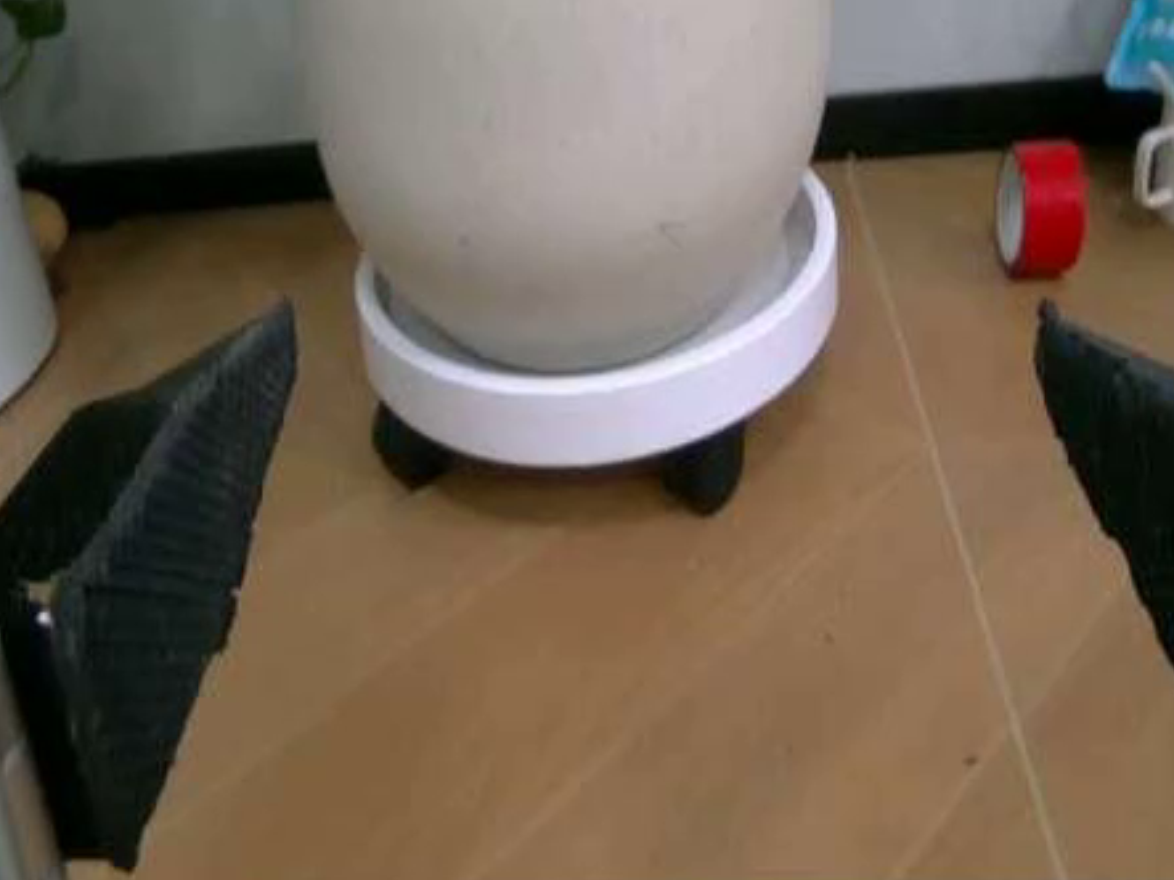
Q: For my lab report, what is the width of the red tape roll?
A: 8.0 centimeters.
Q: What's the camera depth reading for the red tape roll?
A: 74.7 centimeters.
